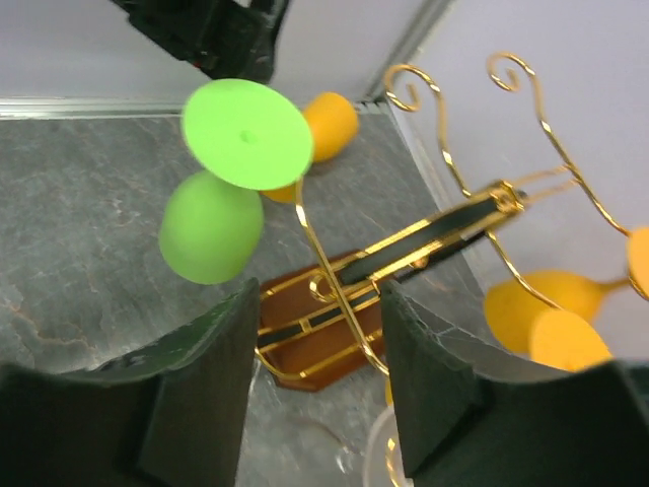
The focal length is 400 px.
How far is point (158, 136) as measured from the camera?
517 mm

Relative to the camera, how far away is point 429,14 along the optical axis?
24.66 inches

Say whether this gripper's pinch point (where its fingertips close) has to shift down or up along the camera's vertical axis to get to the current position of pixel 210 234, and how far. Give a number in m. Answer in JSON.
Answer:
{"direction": "up", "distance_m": 0.024}

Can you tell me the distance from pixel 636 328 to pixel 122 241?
1.940ft

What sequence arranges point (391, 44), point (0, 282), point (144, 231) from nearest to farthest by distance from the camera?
point (0, 282) → point (144, 231) → point (391, 44)

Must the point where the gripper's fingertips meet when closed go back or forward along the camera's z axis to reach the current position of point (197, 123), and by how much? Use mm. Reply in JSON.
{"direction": "forward", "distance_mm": 62}

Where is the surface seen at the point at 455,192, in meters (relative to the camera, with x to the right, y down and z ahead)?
(0.218, -0.087, 0.654)

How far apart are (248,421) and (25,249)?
0.287m

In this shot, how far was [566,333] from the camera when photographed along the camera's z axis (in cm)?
26.1

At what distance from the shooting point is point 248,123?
22.8cm

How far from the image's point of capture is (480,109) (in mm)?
593

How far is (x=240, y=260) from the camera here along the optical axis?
1.081 ft

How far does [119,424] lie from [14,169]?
50.0cm

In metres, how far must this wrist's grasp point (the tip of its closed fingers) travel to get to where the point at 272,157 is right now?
0.105

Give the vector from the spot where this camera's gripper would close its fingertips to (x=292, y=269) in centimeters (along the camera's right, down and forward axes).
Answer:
(-3.9, 1.4, 35.6)

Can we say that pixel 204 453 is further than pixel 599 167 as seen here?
No

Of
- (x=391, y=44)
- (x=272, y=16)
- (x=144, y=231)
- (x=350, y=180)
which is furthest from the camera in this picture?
(x=391, y=44)

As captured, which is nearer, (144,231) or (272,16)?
(272,16)

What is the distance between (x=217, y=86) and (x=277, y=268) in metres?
0.296

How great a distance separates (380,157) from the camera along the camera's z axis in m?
0.667

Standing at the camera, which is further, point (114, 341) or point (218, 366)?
point (114, 341)

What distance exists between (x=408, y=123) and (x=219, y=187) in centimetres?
53.2

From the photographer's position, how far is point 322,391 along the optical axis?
17.72 inches

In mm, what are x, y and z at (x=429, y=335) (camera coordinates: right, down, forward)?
(24, 21, 91)

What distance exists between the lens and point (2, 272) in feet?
1.248

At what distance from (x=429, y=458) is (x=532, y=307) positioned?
1.166 ft

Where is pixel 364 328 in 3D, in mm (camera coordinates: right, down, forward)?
(50, 104, 493)
